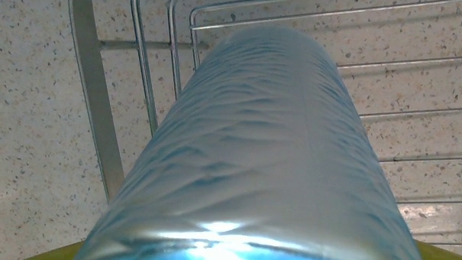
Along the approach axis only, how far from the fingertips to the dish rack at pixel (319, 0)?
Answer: 14 centimeters
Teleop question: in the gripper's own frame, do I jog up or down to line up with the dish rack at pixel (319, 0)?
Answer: up
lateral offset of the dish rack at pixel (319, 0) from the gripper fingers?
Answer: 4 centimeters to the right
